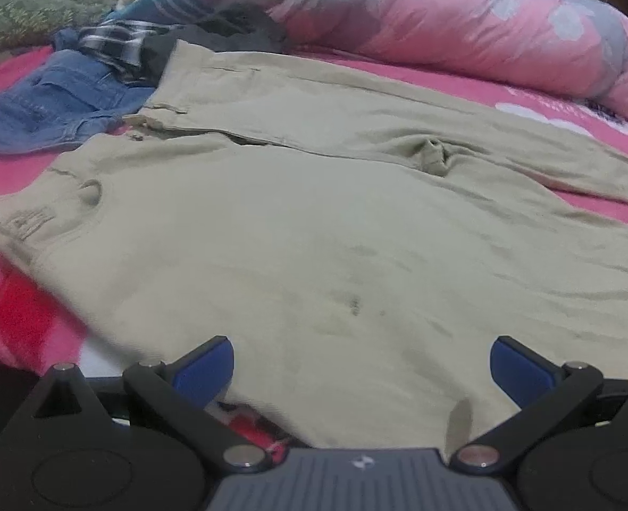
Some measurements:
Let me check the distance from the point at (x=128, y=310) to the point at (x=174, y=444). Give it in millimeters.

Approx. 116 millimeters.

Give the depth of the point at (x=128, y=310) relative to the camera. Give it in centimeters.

Approx. 16.5 centimeters.

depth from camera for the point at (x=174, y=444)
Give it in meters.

Approx. 0.065 meters.

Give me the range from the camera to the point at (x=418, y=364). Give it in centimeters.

Approx. 17.8 centimeters.

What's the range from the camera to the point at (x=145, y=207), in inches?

Approx. 8.7 inches.

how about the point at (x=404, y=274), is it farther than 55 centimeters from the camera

No.

